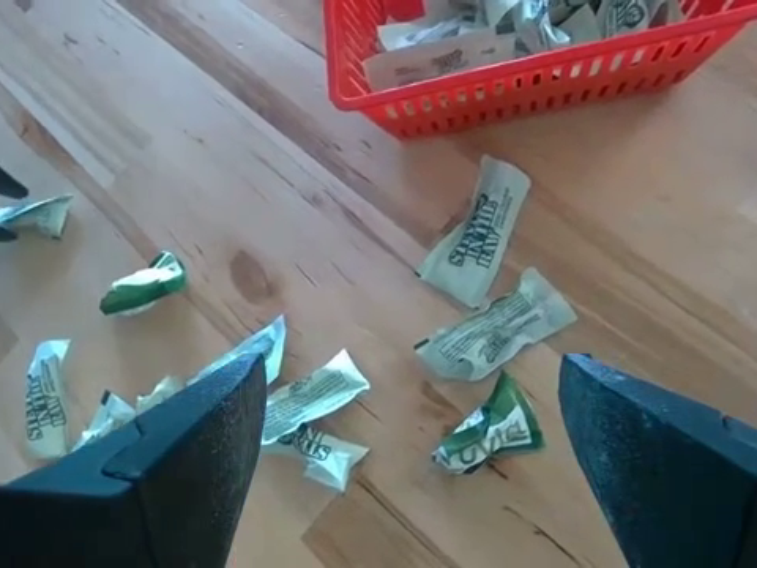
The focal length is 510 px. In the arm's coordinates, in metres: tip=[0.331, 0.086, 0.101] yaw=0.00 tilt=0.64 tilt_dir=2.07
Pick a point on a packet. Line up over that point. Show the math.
Packet: at (469, 347)
Going straight down, the gripper lands at: (488, 380)
Offset right in the image ≈ -0.007 m
Offset up in the image ≈ 0.014 m
Image right, in the arm's axes = (cos(yaw), sin(yaw)) = (cos(0.00), sin(0.00)) = (1.000, 0.000)
Image up, in the arm's axes = (-sin(yaw), cos(yaw)) = (0.000, 1.000)
Move = offset right · image right + offset up · image up = -0.007 · (1.000, 0.000) + 0.014 · (0.000, 1.000) = (-0.007, 0.014) m
New position = tip + move = (0.331, 0.086) + (-0.007, 0.014) = (0.324, 0.100) m
Distance to move = √((-0.007)² + 0.014²) = 0.016 m
Lined up before moving (within 0.02 m)? 0.016 < 0.02, so yes
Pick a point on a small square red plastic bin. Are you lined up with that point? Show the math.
Small square red plastic bin: at (634, 63)
Going straight down, the gripper lands at: (488, 380)
Offset right in the image ≈ 0.062 m
Offset up in the image ≈ 0.116 m
Image right, in the arm's axes = (cos(yaw), sin(yaw)) = (cos(0.00), sin(0.00)) = (1.000, 0.000)
Image up, in the arm's axes = (-sin(yaw), cos(yaw)) = (0.000, 1.000)
Move = offset right · image right + offset up · image up = 0.062 · (1.000, 0.000) + 0.116 · (0.000, 1.000) = (0.062, 0.116) m
New position = tip + move = (0.331, 0.086) + (0.062, 0.116) = (0.393, 0.202) m
Distance to move = √(0.062² + 0.116²) = 0.132 m
Lined up (within 0.02 m)? 0.132 ≥ 0.02, so no
